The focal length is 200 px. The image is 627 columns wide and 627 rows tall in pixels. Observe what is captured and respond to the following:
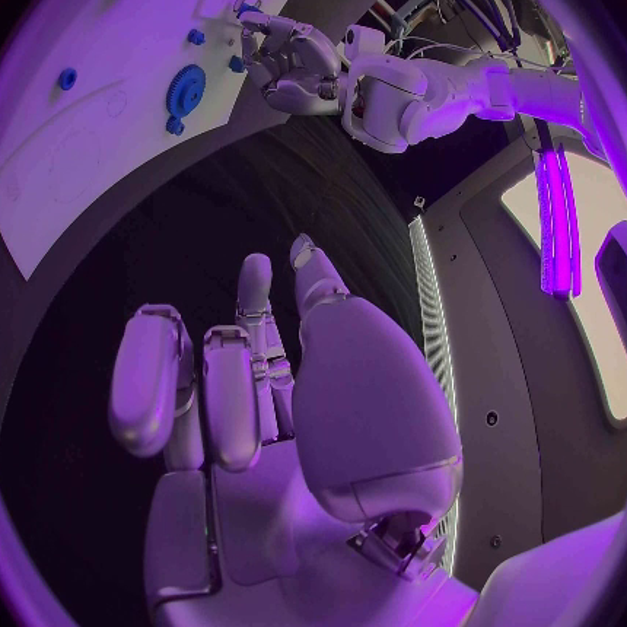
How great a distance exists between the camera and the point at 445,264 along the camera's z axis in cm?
182.1

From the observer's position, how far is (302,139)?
141.5 centimetres

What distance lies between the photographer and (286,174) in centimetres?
111.6

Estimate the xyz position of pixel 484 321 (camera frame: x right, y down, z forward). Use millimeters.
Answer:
(1381, 37, 1218)

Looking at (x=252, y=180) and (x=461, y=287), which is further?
(x=461, y=287)

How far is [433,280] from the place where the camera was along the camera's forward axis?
1896mm

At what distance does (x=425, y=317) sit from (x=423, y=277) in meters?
0.450

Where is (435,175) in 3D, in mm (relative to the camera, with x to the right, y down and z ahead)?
(1649, -1511, 2114)

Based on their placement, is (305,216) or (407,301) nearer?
(305,216)

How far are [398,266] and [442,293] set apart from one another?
513 mm

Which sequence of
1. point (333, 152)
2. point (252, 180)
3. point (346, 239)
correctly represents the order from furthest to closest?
point (333, 152) → point (346, 239) → point (252, 180)

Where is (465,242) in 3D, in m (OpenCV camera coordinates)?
(1.605, -0.612, 1.650)

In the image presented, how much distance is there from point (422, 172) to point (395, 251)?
1.210 m

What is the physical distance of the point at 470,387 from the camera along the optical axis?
3.733ft

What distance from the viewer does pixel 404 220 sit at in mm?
2616

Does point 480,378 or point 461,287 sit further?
point 461,287

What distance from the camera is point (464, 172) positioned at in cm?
190.2

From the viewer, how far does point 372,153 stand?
2211mm

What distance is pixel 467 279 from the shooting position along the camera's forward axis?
150.9 cm

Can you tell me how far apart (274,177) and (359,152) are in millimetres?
1835

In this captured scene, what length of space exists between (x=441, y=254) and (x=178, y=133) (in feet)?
7.944

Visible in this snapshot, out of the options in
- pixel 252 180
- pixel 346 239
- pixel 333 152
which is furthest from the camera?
pixel 333 152

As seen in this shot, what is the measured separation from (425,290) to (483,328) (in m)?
0.812
